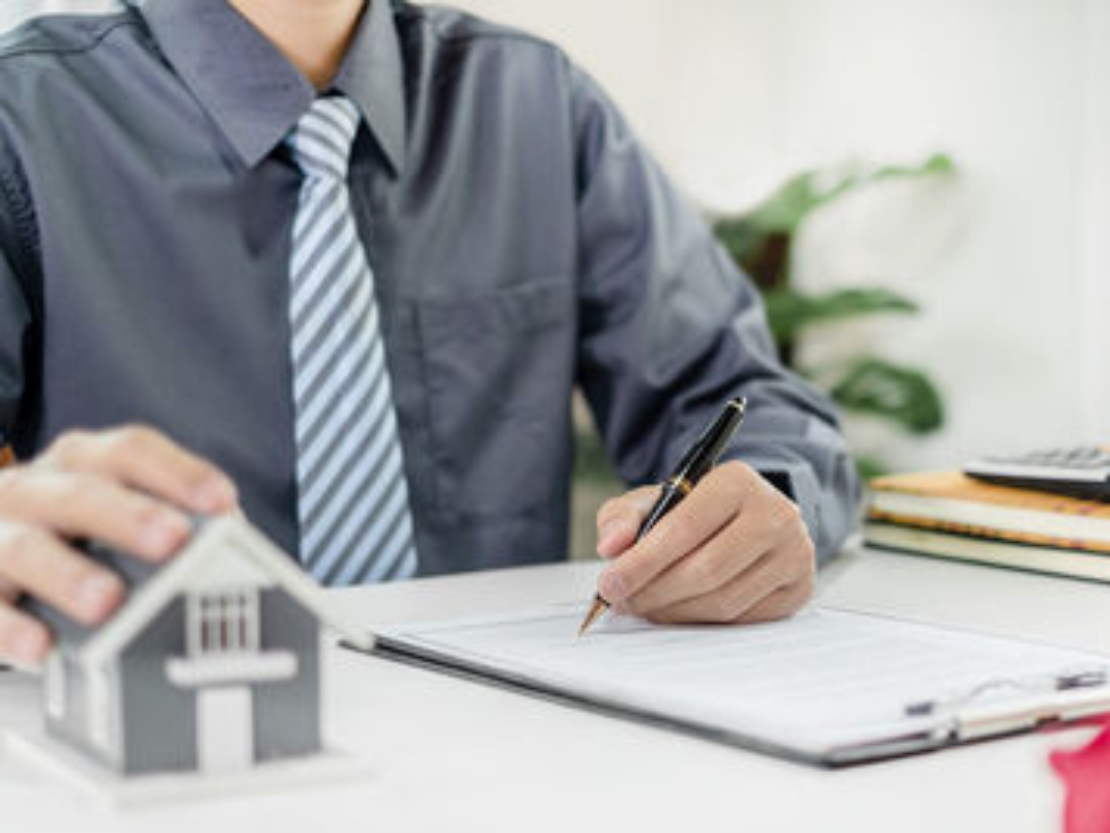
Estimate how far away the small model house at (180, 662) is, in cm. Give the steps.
Edges: (53, 642), (374, 642)
Real size ≈ 12.1 cm
Apparent size = 374 - 53 = 321 px
Focal length ≈ 1690 px
Depth = focal length * real size / apparent size = 1690 * 12.1 / 321 = 63.7 cm
